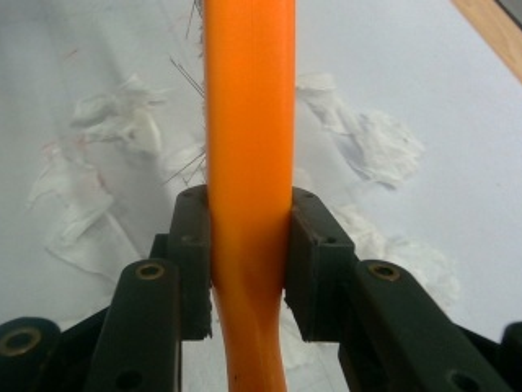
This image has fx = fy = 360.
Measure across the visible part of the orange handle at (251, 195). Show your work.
Actual size ≈ 2.1 cm
Edges: (209, 195), (291, 195)
Size in pixels = 291 - 209 = 82 px
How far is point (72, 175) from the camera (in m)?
0.22
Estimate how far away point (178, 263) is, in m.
0.08
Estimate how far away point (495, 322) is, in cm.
22.8
